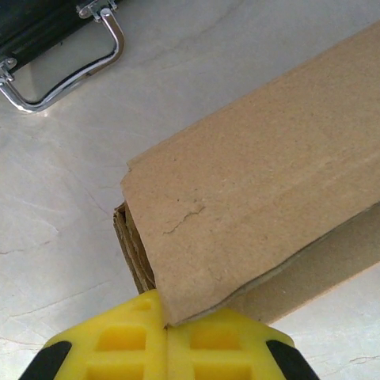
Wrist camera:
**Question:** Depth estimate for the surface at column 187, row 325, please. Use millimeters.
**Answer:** 71 mm

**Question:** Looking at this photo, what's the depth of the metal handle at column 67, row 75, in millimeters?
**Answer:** 252 mm

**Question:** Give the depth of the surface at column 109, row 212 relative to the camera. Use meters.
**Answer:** 0.250 m

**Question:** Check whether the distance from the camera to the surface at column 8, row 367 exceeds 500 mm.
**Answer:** No

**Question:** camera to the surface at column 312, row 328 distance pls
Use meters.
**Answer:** 0.250 m

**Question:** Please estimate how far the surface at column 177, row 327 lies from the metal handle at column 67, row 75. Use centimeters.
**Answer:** 24.4 cm

